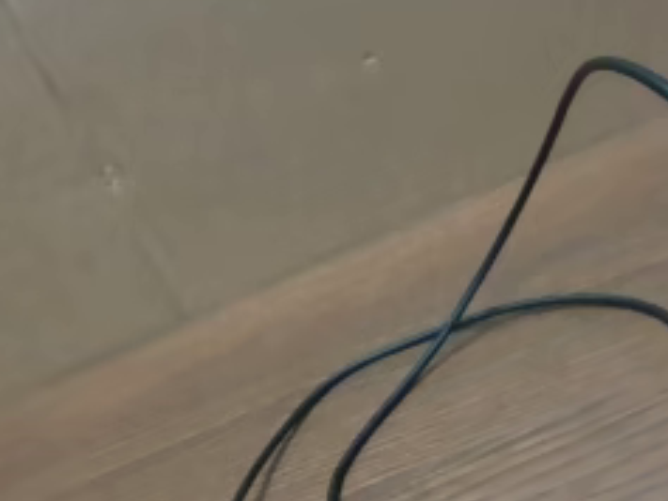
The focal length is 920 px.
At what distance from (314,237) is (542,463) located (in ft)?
0.99

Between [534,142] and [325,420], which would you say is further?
[534,142]

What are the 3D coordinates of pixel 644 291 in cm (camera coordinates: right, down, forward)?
(14.7, 2.0, 44.9)

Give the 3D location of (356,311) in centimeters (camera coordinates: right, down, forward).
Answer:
(1.3, 3.7, 55.7)

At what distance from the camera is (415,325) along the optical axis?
0.51m

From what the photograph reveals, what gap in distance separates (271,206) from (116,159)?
0.11 meters

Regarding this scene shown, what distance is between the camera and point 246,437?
1.597 ft

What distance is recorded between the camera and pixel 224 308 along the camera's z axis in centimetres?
64.9

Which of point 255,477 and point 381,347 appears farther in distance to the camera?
point 381,347

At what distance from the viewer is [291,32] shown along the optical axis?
0.59 metres

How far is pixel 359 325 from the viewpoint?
54.1 centimetres

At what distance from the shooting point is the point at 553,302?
1.543ft

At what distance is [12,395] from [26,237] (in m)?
0.13

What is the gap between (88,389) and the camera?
0.63 metres

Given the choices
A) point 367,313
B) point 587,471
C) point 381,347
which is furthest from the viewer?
point 367,313

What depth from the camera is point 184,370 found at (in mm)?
590

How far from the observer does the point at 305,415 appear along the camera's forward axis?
48.1 cm

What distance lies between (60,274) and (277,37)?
0.23m

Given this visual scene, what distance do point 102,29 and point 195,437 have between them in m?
0.27

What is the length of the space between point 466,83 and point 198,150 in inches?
7.15

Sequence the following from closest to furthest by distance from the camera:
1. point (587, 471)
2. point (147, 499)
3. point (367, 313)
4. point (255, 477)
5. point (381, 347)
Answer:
point (587, 471) → point (255, 477) → point (147, 499) → point (381, 347) → point (367, 313)

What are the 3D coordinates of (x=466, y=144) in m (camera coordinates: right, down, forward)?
(0.086, -0.070, 0.619)

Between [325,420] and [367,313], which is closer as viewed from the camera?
[325,420]
